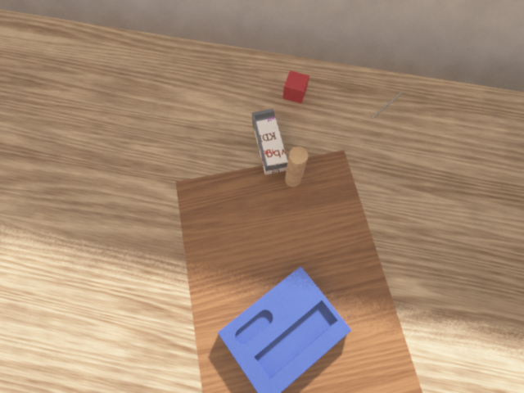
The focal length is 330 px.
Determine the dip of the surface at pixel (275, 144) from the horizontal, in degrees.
0

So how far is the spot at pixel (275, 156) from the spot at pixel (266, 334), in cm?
24.0

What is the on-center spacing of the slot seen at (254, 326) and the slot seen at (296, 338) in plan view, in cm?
5.4

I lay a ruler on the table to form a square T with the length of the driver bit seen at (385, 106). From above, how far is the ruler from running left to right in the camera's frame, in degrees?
48

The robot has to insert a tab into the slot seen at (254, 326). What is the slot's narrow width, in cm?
1.9

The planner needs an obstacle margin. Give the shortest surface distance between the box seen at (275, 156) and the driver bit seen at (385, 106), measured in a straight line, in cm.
15.9

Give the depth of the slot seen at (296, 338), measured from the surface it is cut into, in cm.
0.8

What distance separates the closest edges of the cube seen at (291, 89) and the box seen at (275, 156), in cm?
4.3

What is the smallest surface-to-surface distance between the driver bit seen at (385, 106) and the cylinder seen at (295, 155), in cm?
15.9

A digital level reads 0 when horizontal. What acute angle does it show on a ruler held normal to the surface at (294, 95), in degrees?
0

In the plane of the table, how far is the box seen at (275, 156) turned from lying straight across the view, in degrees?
77

